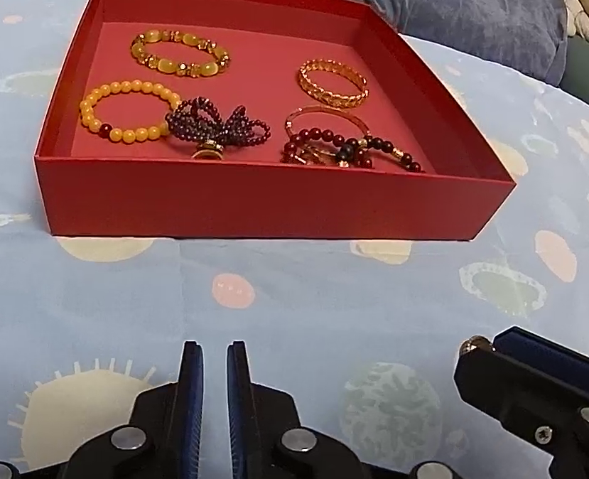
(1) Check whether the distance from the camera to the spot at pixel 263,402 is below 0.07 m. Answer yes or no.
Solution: No.
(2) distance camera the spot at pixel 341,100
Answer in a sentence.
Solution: The image puts the spot at pixel 341,100 at a depth of 0.307 m.
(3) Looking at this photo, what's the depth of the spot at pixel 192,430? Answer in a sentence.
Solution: The estimated depth of the spot at pixel 192,430 from the camera is 0.083 m.
